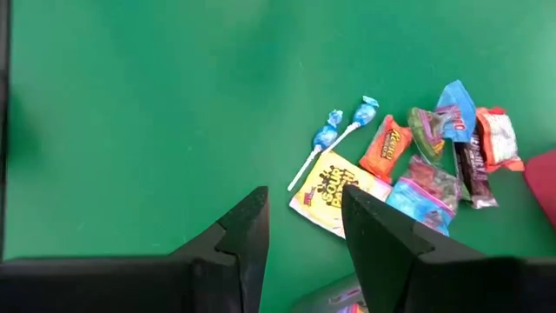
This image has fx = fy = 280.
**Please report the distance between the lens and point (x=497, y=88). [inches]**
13.2in

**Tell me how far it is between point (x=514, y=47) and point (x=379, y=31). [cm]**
17.9cm

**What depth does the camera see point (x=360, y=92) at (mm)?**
314mm

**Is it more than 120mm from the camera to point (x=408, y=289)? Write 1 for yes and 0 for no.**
0

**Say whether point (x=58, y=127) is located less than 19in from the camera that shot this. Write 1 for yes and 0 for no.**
1

